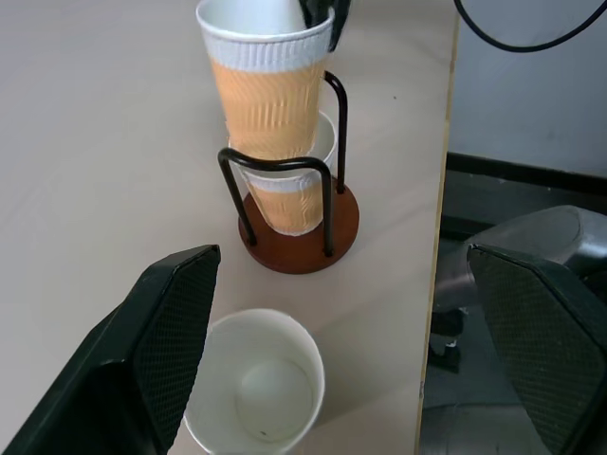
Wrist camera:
the spot at (x=290, y=288)-the spot at (x=352, y=401) closer to camera: the spot at (x=352, y=401)
the spot at (x=267, y=427) camera distance: 24.7 centimeters
which farther the spot at (x=254, y=141) or the spot at (x=546, y=323): the spot at (x=254, y=141)
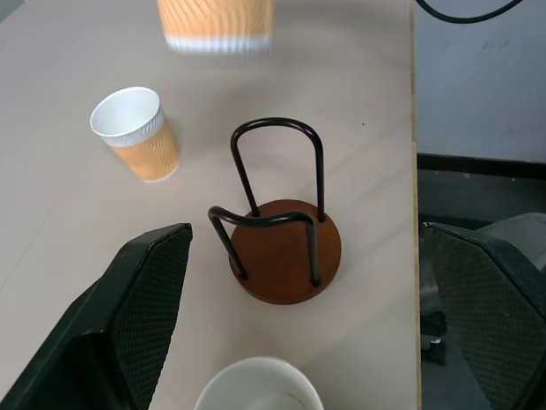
the spot at (x=456, y=270)-the spot at (x=360, y=198) closer to camera: the spot at (x=456, y=270)
the spot at (x=313, y=85) camera distance: 43.7 centimeters
which farther the spot at (x=80, y=188) or the spot at (x=360, y=319): the spot at (x=80, y=188)
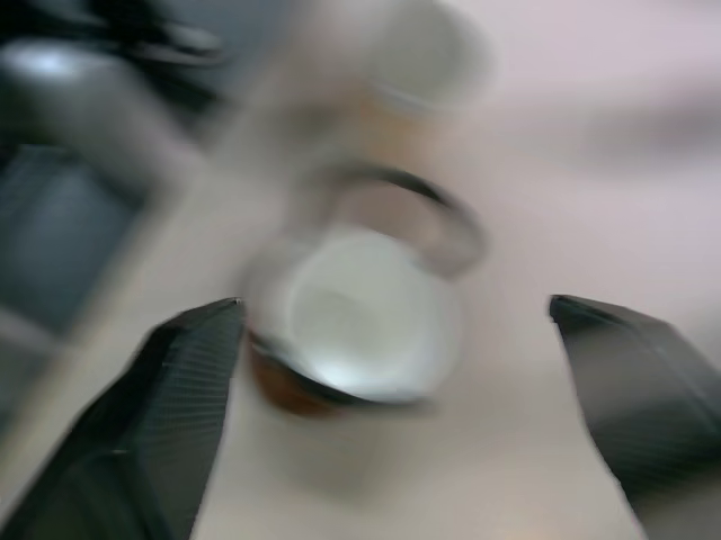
the spot at (x=589, y=342)-the spot at (x=142, y=156) closer to camera: the spot at (x=589, y=342)
the spot at (x=230, y=327) camera distance: 9.5 centimeters
